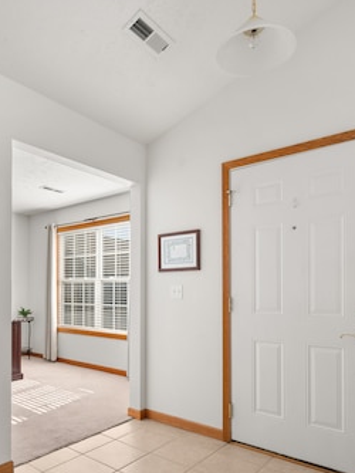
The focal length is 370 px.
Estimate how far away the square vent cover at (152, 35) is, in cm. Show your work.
Edges: (133, 17), (167, 49)
Actual size ≈ 30.7 cm
Size in the image = √((167 - 133)² + (49 - 17)²) = 47 px
Depth = focal length · actual size / size in the image = 370 · 30.7 / 47 = 241.7 cm
